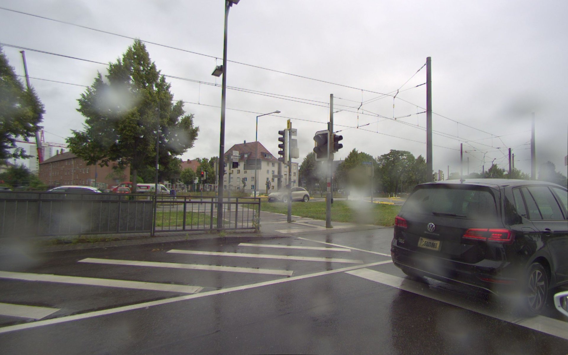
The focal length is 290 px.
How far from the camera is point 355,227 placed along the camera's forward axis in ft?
31.1

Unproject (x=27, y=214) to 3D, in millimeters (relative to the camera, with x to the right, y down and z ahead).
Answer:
(-5126, 673, 5777)

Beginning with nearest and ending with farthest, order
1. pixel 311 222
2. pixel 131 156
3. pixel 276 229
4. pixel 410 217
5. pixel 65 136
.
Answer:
pixel 410 217 < pixel 276 229 < pixel 311 222 < pixel 65 136 < pixel 131 156

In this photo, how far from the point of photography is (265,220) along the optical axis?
457 inches

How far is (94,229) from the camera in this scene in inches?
252

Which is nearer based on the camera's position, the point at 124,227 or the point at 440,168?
the point at 124,227

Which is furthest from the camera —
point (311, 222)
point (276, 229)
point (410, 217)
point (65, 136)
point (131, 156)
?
point (131, 156)

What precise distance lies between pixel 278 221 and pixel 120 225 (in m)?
5.73

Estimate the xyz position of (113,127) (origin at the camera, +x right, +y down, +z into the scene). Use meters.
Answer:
(-15.41, -4.44, 25.97)

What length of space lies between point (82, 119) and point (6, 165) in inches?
2475

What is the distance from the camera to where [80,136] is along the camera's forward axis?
84.1ft

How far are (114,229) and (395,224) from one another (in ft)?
19.8

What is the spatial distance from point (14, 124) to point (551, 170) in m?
101

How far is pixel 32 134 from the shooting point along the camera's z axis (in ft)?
81.7

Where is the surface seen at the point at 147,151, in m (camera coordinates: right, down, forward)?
(-12.84, -2.47, 26.95)

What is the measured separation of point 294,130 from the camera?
12.6 metres

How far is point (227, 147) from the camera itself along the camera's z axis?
1804 centimetres

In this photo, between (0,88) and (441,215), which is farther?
(0,88)

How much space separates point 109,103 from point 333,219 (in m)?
23.9

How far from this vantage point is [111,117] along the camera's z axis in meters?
27.6

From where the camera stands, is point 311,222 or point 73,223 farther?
point 311,222

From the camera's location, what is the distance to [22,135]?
24.7 metres

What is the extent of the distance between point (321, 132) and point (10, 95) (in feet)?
86.9
